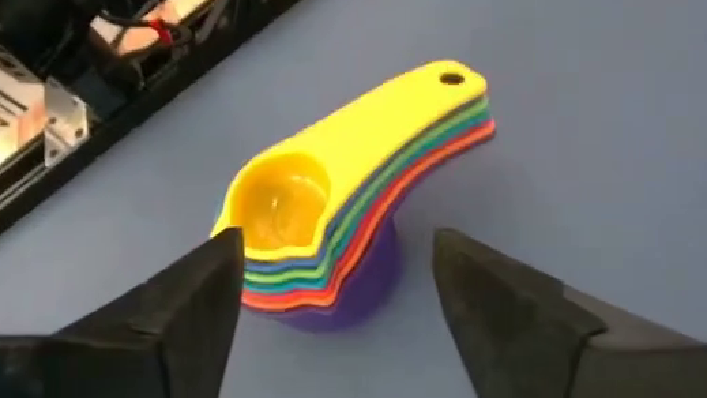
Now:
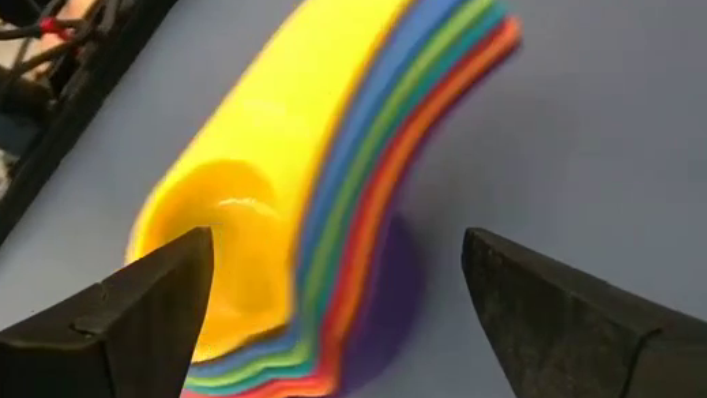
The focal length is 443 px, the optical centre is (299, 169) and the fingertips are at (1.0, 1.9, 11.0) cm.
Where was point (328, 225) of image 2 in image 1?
[355, 214]
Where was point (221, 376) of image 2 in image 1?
[266, 275]
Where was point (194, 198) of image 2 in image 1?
[275, 170]
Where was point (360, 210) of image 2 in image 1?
[374, 206]
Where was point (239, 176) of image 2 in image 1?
[308, 165]
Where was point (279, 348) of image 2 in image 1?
[308, 265]
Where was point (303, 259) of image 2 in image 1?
[333, 225]
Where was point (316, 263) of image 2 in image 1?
[340, 229]
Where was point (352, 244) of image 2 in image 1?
[364, 225]
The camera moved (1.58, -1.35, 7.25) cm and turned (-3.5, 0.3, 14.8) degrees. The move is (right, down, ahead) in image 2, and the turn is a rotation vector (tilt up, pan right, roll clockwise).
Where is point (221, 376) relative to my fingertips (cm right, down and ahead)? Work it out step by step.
Same point in image 1: (266, 275)
Lens distortion: small
Without the rotation = (266, 275) rotated by (3.5, -0.3, -14.8) degrees = (289, 252)
Disparity in y = 252 - 376 = -124 px
Pixels from centre = 252 - 169 = 83 px
Depth = (focal length * move down - pixels from centre * move ahead) / disparity = (443 * (-1.35) - 83 * 7.25) / (-124) = (-598.05 - 601.75) / (-124) = -1199.8 / (-124) = 9.7 cm
Right of the camera = (x - centre x) * depth / focal length = (221 - 299) * 9.7 / 443 = -1.7 cm
Down from the camera = (y - centre y) * depth / focal length = (376 - 169) * 9.7 / 443 = 4.5 cm
Offset = (right, down, depth) - fingertips = (-1.7, 4.5, 9.7) - (1.0, 1.9, 11.0) = (-2.7, 2.6, -1.3) cm
Would closing now pinch that exact spot? no
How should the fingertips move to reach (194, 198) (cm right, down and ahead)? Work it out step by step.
Same point in image 1: (275, 170)
Lens distortion: small
Without the rotation = (275, 170) rotated by (3.5, -0.3, -14.8) degrees = (270, 150)
Disparity in x = 270 - 194 = 76 px
Pixels from centre = 270 - 299 = -29 px
Depth = (focal length * move right - pixels from centre * move ahead) / disparity = (443 * 1.58 - (-29) * 7.25) / 76 = (699.94 - (-210.25)) / 76 = 910.19 / 76 = 12.0 cm
Right of the camera = (x - centre x) * depth / focal length = (194 - 299) * 12.0 / 443 = -2.8 cm
Down from the camera = (y - centre y) * depth / focal length = (198 - 169) * 12.0 / 443 = 0.8 cm
Offset = (right, down, depth) - fingertips = (-2.8, 0.8, 12.0) - (1.0, 1.9, 11.0) = (-3.8, -1.1, 1.0) cm
Would closing now pinch that exact spot? maybe
